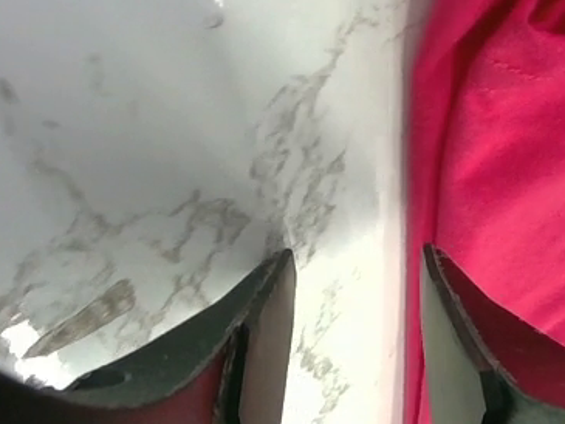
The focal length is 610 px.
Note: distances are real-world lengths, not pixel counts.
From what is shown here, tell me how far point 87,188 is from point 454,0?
82 mm

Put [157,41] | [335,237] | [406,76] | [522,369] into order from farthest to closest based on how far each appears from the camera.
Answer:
[335,237]
[406,76]
[157,41]
[522,369]

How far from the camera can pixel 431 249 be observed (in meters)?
0.146

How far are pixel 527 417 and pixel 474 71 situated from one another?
3.63 inches

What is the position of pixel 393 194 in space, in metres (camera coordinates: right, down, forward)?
(0.029, -0.005, 0.157)

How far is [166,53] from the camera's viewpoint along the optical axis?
0.366 ft

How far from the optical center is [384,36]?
0.420 ft

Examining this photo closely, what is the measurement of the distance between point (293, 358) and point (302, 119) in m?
0.078

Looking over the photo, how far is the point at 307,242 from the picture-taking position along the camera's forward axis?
0.154 meters

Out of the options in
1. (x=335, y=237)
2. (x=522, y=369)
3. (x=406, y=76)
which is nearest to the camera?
(x=522, y=369)

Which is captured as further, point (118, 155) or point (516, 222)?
point (516, 222)

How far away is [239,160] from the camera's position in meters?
0.131

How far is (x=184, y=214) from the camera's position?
5.27 inches

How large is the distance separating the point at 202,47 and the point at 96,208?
3.8 cm

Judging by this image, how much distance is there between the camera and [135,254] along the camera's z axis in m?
0.135

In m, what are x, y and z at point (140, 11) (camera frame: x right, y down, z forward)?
(-0.024, -0.034, 0.106)

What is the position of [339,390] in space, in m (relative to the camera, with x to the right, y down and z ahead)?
(0.019, 0.058, 0.199)

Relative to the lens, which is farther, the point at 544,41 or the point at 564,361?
the point at 544,41

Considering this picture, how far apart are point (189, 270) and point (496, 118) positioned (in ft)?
0.264

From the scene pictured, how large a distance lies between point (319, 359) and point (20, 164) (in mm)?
106

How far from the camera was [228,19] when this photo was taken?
112 millimetres

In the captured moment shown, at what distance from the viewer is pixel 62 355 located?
0.142 metres

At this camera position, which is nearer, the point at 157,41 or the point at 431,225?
the point at 157,41
